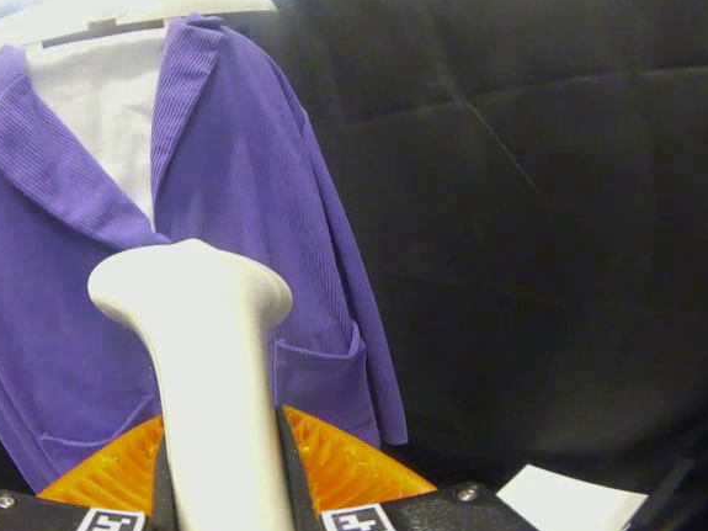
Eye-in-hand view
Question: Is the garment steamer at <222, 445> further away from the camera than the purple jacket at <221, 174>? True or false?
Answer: False

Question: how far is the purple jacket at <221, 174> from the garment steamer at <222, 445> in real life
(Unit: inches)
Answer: 10.8in

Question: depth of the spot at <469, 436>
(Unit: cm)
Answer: 81.3cm

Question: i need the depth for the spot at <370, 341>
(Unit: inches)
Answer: 16.5in

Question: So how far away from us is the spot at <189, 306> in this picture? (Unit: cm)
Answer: 14.1cm

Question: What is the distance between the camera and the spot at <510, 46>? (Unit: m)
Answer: 0.548m

